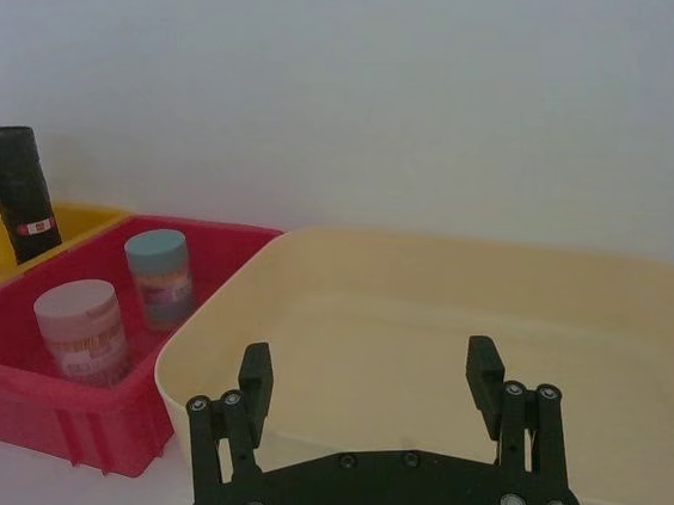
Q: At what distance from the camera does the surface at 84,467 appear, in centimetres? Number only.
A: 30.1
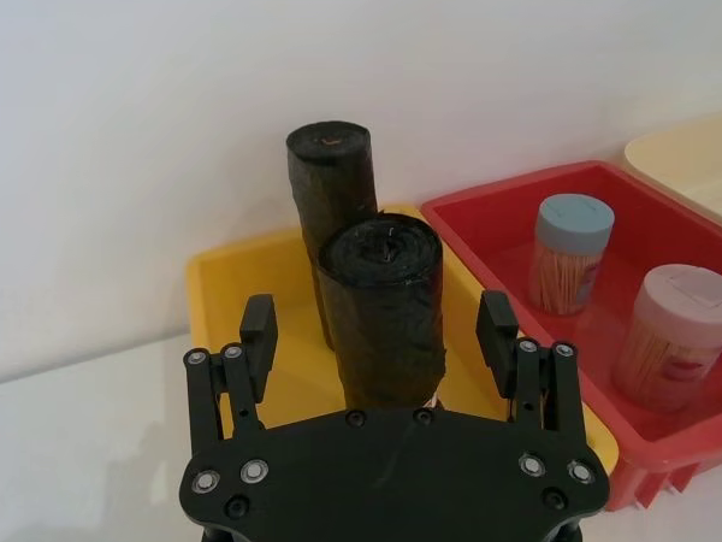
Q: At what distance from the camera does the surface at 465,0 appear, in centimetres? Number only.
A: 31.1
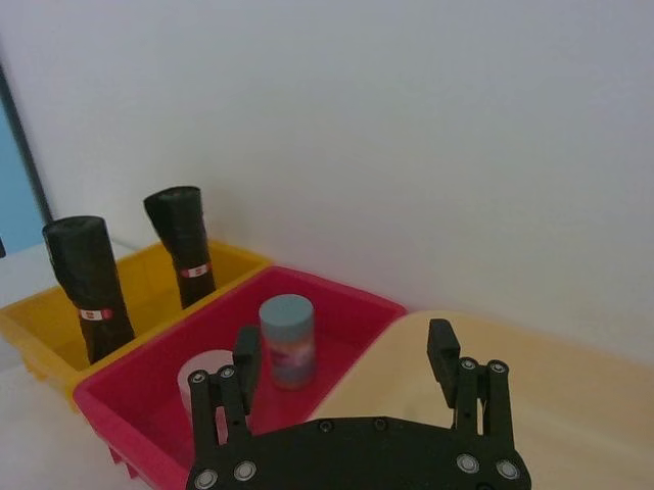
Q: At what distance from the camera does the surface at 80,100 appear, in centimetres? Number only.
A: 60.3
